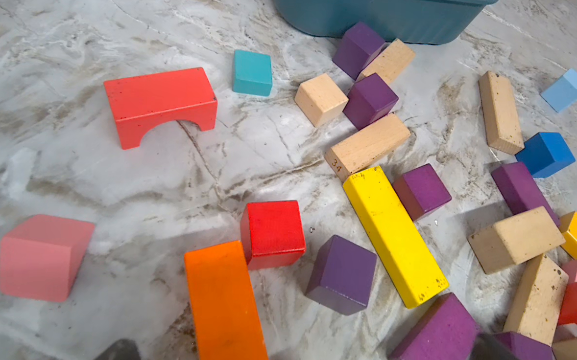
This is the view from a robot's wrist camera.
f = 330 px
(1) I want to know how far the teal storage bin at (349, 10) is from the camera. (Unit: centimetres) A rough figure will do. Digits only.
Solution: 26
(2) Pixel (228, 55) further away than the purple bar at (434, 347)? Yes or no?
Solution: yes
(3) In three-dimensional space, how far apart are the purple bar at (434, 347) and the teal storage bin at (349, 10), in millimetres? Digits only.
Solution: 236
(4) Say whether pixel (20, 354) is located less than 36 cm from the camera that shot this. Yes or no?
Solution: yes
